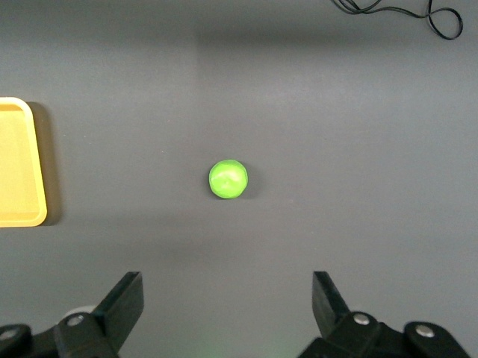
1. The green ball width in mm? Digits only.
73
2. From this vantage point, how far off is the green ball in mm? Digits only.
543
